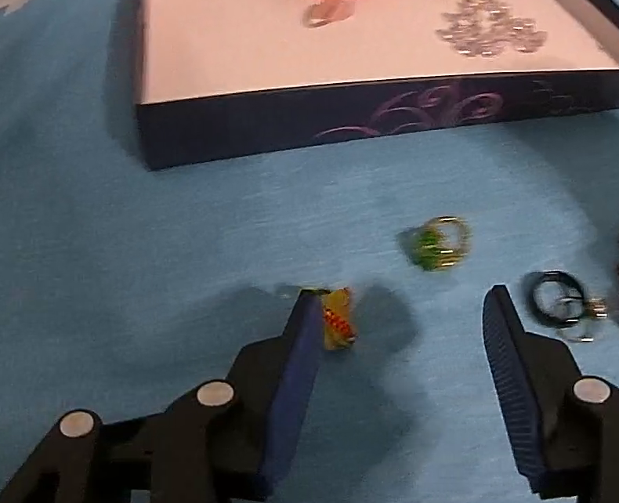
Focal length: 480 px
Depth estimate for point x=18, y=274, please. (in cm) -> From where the picture was taken, point x=18, y=274 is about 14.5 cm away.
Point x=539, y=476 or point x=5, y=208, farther from camera? -> Ranking point x=539, y=476 and point x=5, y=208 by depth, the farther comes out as point x=5, y=208.
Where along the depth axis is the yellow charm located at x=337, y=316, counting from the camera (cm)? -> The yellow charm located at x=337, y=316 lies at roughly 14.2 cm from the camera.
distance from camera to point x=244, y=82 (cm)? -> Point x=244, y=82 has a depth from the camera of 20.4 cm.
How far does point x=59, y=84 lie from the point of view of this shot (cm)? -> By my estimate, point x=59, y=84 is 19.5 cm from the camera.
